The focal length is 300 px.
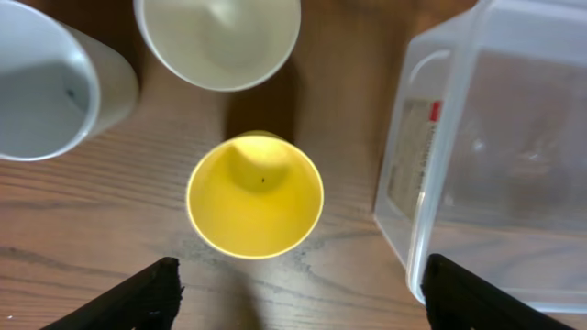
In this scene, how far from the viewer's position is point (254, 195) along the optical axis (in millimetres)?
251

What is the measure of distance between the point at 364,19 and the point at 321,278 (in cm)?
23.1

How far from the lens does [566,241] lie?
1.011ft

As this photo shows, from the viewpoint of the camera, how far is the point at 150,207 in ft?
0.822

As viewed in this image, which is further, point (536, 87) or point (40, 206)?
point (536, 87)

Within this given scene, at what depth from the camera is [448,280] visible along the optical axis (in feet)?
0.261

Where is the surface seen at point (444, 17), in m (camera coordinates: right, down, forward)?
(0.120, -0.119, 0.238)

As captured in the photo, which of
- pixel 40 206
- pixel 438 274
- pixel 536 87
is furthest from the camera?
pixel 536 87

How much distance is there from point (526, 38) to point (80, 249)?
0.420 m

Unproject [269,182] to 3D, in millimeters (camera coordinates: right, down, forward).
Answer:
(-23, 15, 252)

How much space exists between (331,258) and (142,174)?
0.183 m

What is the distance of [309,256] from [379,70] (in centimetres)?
17.6

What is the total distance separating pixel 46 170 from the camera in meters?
0.234

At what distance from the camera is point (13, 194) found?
9.27 inches

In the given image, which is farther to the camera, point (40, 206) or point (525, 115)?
point (525, 115)

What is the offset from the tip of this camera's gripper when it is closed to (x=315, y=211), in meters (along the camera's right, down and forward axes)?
(0.014, -0.005, 0.093)

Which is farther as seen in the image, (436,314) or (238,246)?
(238,246)

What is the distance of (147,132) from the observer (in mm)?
235

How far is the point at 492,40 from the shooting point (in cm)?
24.7

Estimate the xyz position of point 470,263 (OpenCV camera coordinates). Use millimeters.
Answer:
(178, 100, 301)

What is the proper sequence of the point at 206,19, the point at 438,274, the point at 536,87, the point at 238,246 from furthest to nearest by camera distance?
1. the point at 536,87
2. the point at 206,19
3. the point at 238,246
4. the point at 438,274

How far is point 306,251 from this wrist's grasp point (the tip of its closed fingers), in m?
0.188

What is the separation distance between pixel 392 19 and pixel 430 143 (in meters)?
0.115

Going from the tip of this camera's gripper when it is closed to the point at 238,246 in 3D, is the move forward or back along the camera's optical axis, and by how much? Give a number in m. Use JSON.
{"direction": "forward", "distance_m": 0.091}

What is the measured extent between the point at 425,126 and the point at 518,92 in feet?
0.416

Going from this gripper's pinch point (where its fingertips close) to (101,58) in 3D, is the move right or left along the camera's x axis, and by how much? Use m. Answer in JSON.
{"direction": "left", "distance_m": 0.106}

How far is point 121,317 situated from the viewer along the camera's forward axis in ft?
0.215
